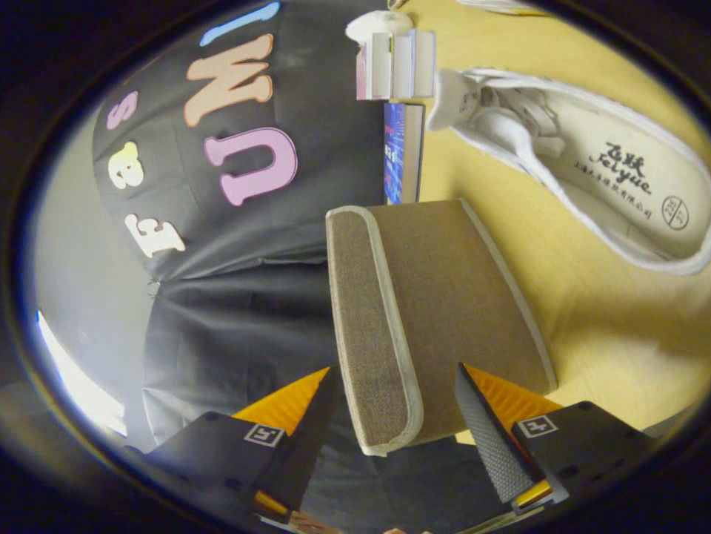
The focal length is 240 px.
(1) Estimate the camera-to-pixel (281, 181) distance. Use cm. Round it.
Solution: 78
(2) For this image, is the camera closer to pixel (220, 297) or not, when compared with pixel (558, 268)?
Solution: Nope
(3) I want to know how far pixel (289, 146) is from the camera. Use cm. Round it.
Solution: 68
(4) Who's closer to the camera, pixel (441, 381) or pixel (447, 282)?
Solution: pixel (441, 381)
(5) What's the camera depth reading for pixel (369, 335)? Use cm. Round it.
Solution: 16
